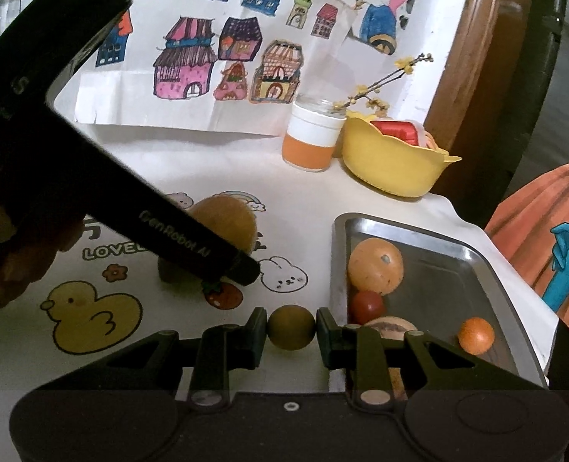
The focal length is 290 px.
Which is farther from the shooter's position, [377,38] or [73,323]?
[377,38]

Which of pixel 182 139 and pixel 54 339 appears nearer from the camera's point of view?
pixel 54 339

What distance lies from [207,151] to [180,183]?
106 mm

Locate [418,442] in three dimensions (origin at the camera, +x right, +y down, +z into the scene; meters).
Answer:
(0.024, 0.038, 0.037)

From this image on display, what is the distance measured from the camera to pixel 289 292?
0.693 feet

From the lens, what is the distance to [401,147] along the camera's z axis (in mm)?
363

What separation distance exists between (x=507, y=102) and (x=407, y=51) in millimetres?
311

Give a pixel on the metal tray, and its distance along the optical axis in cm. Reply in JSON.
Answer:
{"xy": [477, 257], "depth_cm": 30.0}

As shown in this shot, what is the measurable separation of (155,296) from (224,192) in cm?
16.5

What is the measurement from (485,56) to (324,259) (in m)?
0.523

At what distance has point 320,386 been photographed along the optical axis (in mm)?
149

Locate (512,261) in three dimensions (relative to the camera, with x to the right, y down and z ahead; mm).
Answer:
(589, 70, 569)

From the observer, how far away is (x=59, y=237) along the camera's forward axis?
0.106 m

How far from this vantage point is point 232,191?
0.320 metres

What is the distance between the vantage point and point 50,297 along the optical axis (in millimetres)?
139

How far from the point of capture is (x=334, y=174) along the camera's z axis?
0.457 metres

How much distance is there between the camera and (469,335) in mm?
182

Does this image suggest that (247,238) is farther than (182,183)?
No
